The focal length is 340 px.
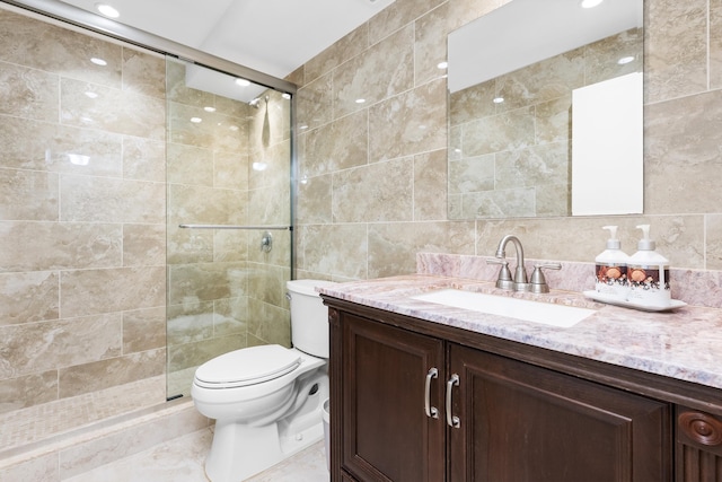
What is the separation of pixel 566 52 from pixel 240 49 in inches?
70.9

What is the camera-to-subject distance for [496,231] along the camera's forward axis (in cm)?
132

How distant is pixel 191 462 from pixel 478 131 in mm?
2012

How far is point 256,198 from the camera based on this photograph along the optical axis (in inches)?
97.0

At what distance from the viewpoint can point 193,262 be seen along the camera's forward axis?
2170 millimetres

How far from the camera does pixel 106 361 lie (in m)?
2.21

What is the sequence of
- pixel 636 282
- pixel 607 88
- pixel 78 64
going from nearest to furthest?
pixel 636 282 → pixel 607 88 → pixel 78 64

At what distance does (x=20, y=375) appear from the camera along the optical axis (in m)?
1.96

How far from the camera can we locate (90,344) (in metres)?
2.15

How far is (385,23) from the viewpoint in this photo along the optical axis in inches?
68.7

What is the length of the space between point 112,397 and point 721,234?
2.89 m

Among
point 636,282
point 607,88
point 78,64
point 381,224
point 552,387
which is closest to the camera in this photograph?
point 552,387

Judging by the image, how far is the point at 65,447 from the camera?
156cm

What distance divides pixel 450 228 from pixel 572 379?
0.89m

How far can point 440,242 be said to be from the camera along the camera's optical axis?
1.50 metres

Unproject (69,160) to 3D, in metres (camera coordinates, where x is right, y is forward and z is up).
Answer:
(-1.76, 2.07, 0.48)

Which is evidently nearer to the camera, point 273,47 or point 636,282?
point 636,282

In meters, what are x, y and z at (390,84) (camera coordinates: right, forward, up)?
(0.15, 1.71, 0.78)

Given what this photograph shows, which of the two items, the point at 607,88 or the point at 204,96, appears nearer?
the point at 607,88

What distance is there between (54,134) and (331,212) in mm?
1682

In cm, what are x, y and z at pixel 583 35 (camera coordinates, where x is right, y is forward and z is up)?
(72, 111, 67)

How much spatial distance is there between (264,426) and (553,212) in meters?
1.58

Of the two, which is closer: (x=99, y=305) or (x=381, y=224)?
(x=381, y=224)
